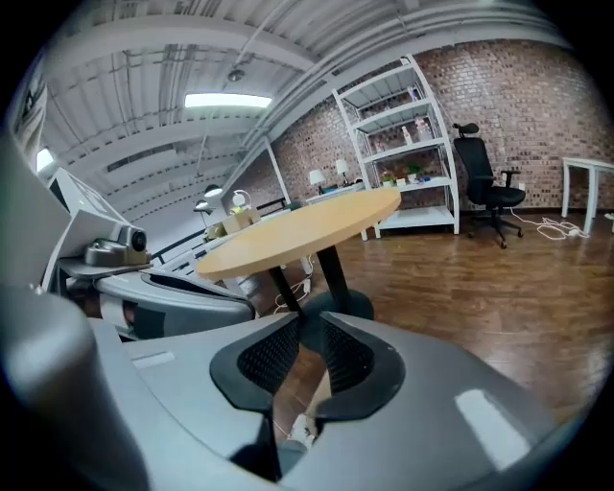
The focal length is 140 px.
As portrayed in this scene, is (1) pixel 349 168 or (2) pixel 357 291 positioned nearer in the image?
(2) pixel 357 291

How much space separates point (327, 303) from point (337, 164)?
168.5cm

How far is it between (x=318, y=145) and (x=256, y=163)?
7.143 ft

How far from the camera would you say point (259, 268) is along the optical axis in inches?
10.91

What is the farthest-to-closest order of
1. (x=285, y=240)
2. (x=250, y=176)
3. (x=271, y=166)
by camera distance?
(x=250, y=176) > (x=271, y=166) > (x=285, y=240)

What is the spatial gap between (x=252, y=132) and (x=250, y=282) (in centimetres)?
299.3

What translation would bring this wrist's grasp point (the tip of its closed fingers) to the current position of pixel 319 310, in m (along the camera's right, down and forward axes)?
(0.088, 0.467, 0.927)

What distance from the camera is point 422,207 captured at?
176.6 cm

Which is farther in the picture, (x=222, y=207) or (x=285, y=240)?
(x=222, y=207)

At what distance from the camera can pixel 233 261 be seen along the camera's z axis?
13.05 inches

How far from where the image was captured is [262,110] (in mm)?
2399

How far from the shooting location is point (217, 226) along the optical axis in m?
1.15

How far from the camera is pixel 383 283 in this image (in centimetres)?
106.1

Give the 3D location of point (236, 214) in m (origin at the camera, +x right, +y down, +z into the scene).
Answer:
(-0.568, -0.216, 1.047)

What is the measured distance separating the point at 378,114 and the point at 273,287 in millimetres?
2229

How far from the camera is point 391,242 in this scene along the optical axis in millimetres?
1594

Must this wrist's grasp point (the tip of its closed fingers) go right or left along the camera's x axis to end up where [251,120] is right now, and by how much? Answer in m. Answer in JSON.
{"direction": "left", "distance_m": 1.270}

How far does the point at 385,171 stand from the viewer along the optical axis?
6.240 ft

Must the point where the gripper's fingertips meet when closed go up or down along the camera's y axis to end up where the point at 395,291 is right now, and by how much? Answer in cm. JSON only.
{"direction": "down", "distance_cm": 30.8}

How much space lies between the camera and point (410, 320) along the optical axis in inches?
26.89

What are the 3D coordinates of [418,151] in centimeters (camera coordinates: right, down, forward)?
(147.7, -121.6, 148.3)

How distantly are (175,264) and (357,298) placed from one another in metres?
1.73

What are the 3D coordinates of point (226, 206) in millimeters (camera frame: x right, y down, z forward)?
(-3837, -1644, 6095)

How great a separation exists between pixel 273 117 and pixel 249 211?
243.9cm

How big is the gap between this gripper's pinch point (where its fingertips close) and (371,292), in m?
1.09

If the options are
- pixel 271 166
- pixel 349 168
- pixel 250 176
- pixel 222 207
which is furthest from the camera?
pixel 222 207

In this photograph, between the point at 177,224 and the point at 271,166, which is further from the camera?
the point at 177,224
